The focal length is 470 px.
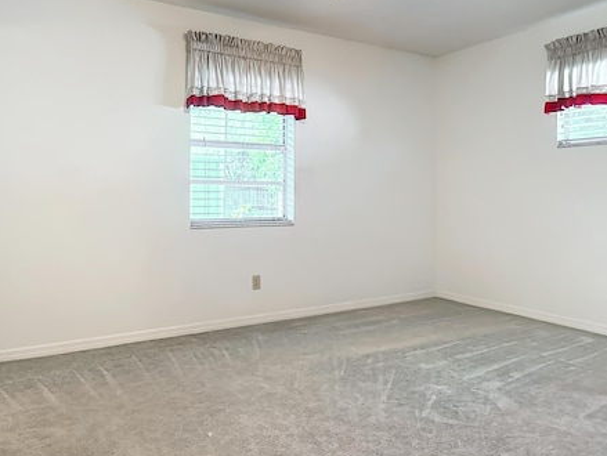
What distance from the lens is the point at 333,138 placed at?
4.28m

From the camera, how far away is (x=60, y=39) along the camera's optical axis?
115 inches

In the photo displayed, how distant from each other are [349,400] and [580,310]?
247 cm

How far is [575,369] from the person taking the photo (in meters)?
3.07

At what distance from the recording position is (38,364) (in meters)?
2.86

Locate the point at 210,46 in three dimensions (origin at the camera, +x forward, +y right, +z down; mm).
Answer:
(3427, -707, -1384)

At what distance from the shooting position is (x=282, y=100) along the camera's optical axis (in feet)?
12.4

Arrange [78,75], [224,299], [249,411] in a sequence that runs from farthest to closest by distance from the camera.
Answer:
[224,299] > [78,75] > [249,411]

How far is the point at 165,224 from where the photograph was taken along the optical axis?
342 centimetres

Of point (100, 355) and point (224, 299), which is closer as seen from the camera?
point (100, 355)

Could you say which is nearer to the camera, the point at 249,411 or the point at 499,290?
the point at 249,411

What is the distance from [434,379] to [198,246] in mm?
1872

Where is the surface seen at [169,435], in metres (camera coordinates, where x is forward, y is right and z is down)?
(2.07, -0.59, 0.90)

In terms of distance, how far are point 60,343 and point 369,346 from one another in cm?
211

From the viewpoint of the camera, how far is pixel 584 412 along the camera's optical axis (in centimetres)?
247

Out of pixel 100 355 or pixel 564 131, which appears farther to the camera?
pixel 564 131

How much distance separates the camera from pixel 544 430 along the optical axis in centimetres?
227

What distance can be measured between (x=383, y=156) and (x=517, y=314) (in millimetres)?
1835

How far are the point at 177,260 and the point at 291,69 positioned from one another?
1809 millimetres

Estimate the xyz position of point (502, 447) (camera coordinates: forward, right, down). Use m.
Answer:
(2.11, 0.82, 0.91)

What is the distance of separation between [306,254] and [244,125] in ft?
4.11

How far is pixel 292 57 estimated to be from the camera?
384cm

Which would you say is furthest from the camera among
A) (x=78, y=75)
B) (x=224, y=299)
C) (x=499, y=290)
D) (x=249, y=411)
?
(x=499, y=290)
